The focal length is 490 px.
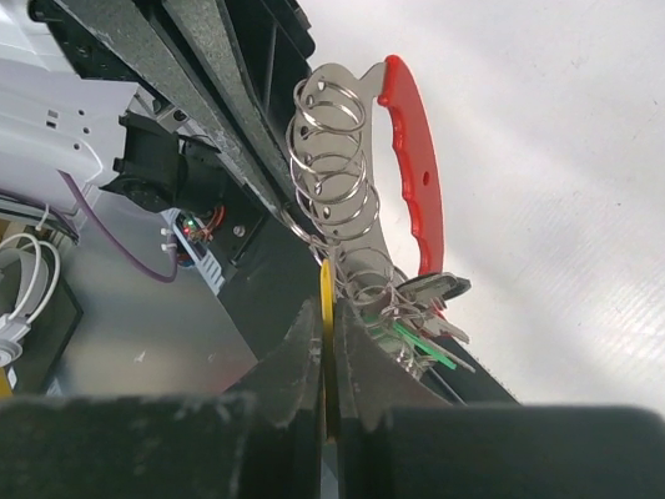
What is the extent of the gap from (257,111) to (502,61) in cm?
32.9

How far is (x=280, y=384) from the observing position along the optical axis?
0.082 metres

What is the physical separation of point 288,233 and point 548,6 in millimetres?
316

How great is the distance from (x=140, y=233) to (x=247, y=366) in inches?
11.70

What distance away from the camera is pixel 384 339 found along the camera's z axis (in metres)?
0.173

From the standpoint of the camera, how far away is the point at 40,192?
2.599 ft

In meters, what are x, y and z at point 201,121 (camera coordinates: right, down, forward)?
(-0.042, -0.041, 0.157)

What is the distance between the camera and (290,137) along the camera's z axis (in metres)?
0.153

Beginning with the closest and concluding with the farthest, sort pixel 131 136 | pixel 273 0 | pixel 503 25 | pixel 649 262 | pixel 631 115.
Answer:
pixel 273 0, pixel 649 262, pixel 631 115, pixel 503 25, pixel 131 136

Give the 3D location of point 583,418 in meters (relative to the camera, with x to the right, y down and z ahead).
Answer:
(0.017, 0.011, 0.033)

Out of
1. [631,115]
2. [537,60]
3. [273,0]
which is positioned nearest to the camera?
[273,0]

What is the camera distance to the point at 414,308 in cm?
18.4

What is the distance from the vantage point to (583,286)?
0.342 metres

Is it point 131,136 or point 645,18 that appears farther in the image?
point 131,136

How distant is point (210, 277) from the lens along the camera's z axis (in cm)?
58.8

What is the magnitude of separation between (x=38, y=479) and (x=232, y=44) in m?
0.145

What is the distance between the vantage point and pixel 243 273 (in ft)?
1.804

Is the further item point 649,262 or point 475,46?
point 475,46

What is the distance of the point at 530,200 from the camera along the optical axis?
376 millimetres

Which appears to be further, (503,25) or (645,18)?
(503,25)

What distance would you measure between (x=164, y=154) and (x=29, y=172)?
41.0 centimetres

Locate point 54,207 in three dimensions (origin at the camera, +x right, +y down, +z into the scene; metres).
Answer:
(-0.466, -0.070, 0.811)

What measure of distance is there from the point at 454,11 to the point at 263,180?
0.380 m
